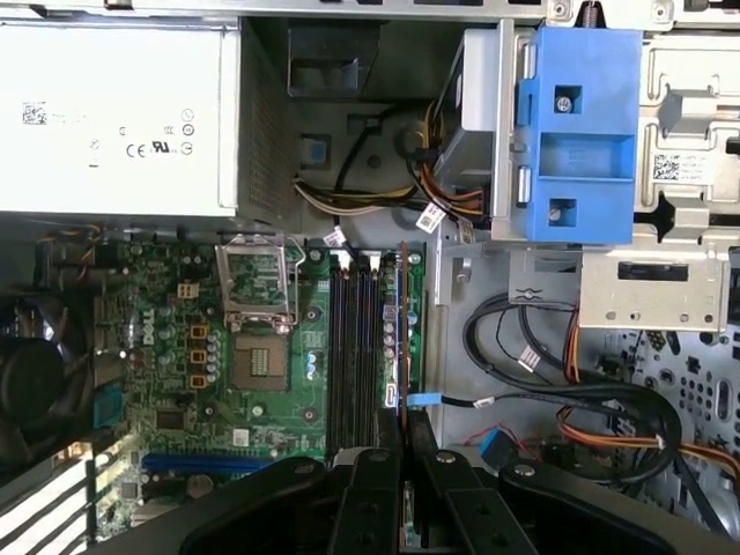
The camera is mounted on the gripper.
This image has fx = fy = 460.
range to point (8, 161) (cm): 19.0
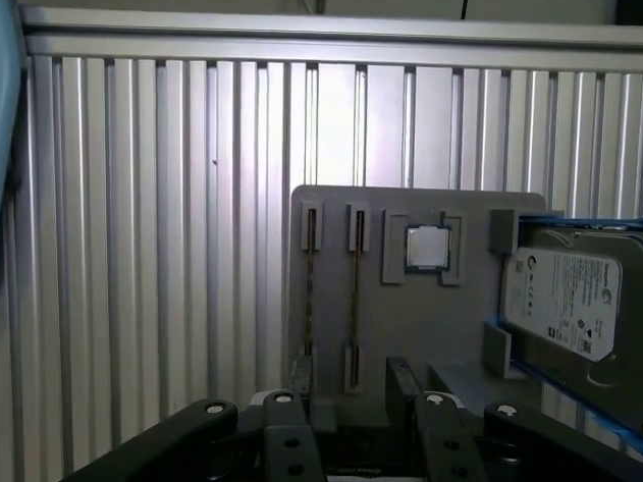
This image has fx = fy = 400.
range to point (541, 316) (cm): 26.8
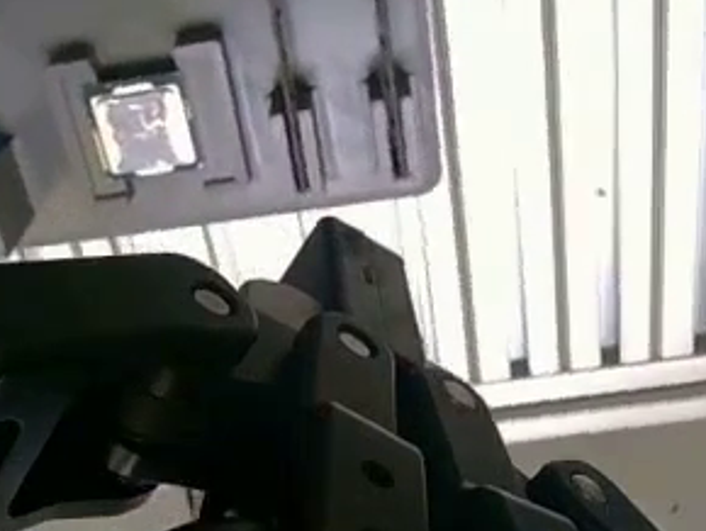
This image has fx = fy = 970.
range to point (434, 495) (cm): 10.7
